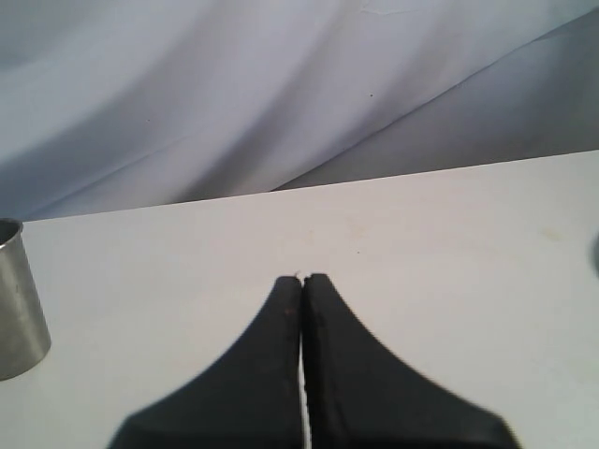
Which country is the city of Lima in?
Lima is in Peru.
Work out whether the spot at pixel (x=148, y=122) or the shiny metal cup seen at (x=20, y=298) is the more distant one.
the spot at pixel (x=148, y=122)
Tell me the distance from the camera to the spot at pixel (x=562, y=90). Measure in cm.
approximately 87.0 cm
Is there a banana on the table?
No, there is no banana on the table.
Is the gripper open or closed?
The gripper appears closed, with its two dark fingers together.
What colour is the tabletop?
Off-white.
